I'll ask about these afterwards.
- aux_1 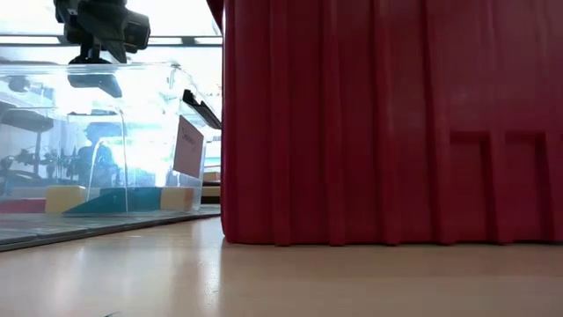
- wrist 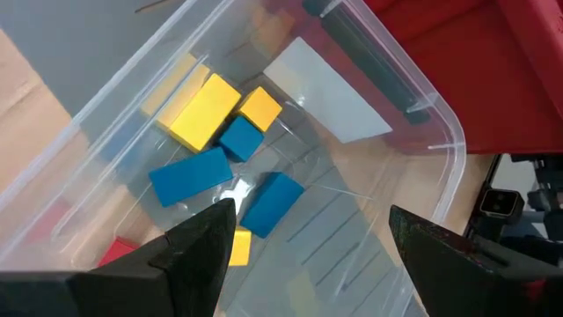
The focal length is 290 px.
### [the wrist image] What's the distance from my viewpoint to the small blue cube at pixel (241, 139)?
10.2 inches

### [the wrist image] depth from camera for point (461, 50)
8.5 inches

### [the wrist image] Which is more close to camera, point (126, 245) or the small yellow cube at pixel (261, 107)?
Point (126, 245)

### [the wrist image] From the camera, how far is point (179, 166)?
9.4 inches

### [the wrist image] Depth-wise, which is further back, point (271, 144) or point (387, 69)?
Point (271, 144)

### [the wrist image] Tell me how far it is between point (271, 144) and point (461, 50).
7.3 inches

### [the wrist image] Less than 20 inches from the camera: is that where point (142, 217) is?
Yep

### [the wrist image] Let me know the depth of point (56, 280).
1.5 inches

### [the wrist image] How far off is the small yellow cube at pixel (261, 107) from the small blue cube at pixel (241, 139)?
1.4 inches

